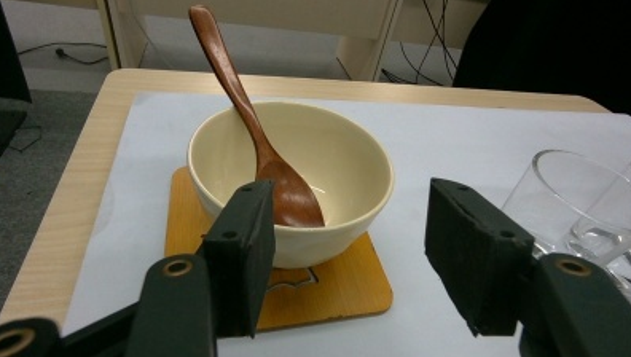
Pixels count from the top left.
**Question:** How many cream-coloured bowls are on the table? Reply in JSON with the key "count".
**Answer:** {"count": 1}

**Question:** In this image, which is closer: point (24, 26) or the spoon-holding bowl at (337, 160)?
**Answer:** The spoon-holding bowl at (337, 160)

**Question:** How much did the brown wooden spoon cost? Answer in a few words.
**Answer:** Can't tell from the photo

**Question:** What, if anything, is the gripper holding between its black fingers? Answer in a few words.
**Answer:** Nothing

